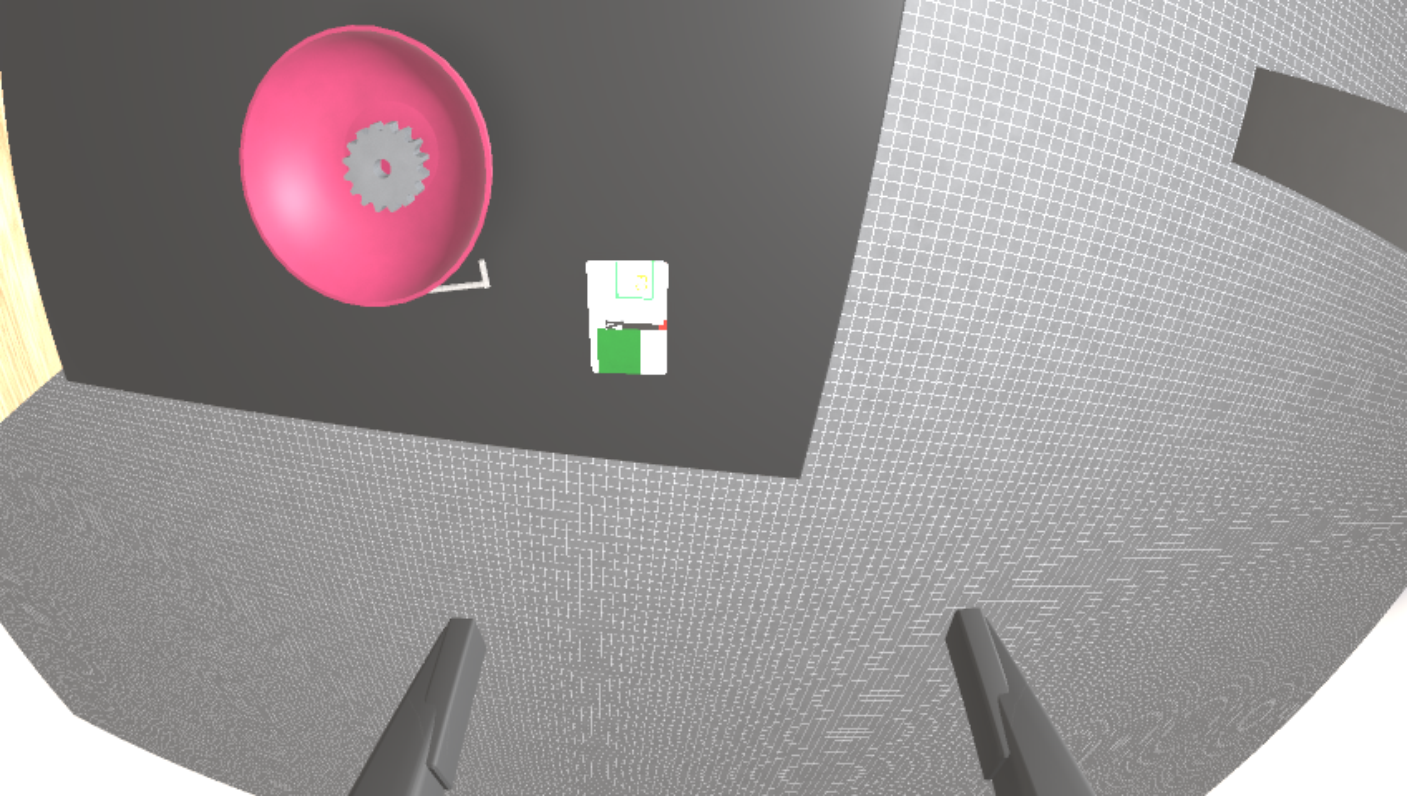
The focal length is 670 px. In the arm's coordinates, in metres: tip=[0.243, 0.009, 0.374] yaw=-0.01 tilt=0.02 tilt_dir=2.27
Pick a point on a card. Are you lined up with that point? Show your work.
Card: pixel (628, 315)
Spot straight below the gripper: (714, 178)
Offset right in the image ≈ -0.060 m
Offset up in the image ≈ -0.094 m
Image right, in the arm's axes = (cos(yaw), sin(yaw)) = (cos(-0.01), sin(-0.01)) = (1.000, -0.010)
Image up, in the arm's axes = (-sin(yaw), cos(yaw)) = (0.010, 1.000)
Move = offset right × image right + offset up × image up = -0.060 × (1.000, -0.010) + (-0.094) × (0.010, 1.000) = (-0.061, -0.093) m
New position = tip + move = (0.243, 0.009) + (-0.061, -0.093) = (0.182, -0.084) m
Distance to move = √((-0.061)² + (-0.093)²) = 0.111 m
Lined up (within 0.02 m)? 0.111 ≥ 0.02, so no
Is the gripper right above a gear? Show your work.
Gear: pixel (399, 160)
Spot straight below the gripper: (714, 178)
Offset right in the image ≈ -0.199 m
Offset up in the image ≈ 0.031 m
Image right, in the arm's axes = (cos(yaw), sin(yaw)) = (cos(-0.01), sin(-0.01)) = (1.000, -0.010)
Image up, in the arm's axes = (-sin(yaw), cos(yaw)) = (0.010, 1.000)
Move = offset right × image right + offset up × image up = -0.199 × (1.000, -0.010) + 0.031 × (0.010, 1.000) = (-0.199, 0.033) m
New position = tip + move = (0.243, 0.009) + (-0.199, 0.033) = (0.044, 0.042) m
Distance to move = √((-0.199)² + 0.033²) = 0.202 m
Lined up (within 0.02 m)? 0.202 ≥ 0.02, so no
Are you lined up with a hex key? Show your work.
Hex key: pixel (467, 286)
Spot straight below the gripper: (714, 178)
Offset right in the image ≈ -0.171 m
Offset up in the image ≈ -0.066 m
Image right, in the arm's axes = (cos(yaw), sin(yaw)) = (cos(-0.01), sin(-0.01)) = (1.000, -0.010)
Image up, in the arm's axes = (-sin(yaw), cos(yaw)) = (0.010, 1.000)
Move = offset right × image right + offset up × image up = -0.171 × (1.000, -0.010) + (-0.066) × (0.010, 1.000) = (-0.172, -0.064) m
New position = tip + move = (0.243, 0.009) + (-0.172, -0.064) = (0.071, -0.055) m
Distance to move = √((-0.172)² + (-0.064)²) = 0.184 m
Lined up (within 0.02 m)? 0.184 ≥ 0.02, so no
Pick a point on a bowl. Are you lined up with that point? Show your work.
Bowl: pixel (312, 168)
Spot straight below the gripper: (714, 178)
Offset right in the image ≈ -0.269 m
Offset up in the image ≈ 0.033 m
Image right, in the arm's axes = (cos(yaw), sin(yaw)) = (cos(-0.01), sin(-0.01)) = (1.000, -0.010)
Image up, in the arm's axes = (-sin(yaw), cos(yaw)) = (0.010, 1.000)
Move = offset right × image right + offset up × image up = -0.269 × (1.000, -0.010) + 0.033 × (0.010, 1.000) = (-0.269, 0.036) m
New position = tip + move = (0.243, 0.009) + (-0.269, 0.036) = (-0.026, 0.045) m
Distance to move = √((-0.269)² + 0.036²) = 0.271 m
Lined up (within 0.02 m)? 0.271 ≥ 0.02, so no
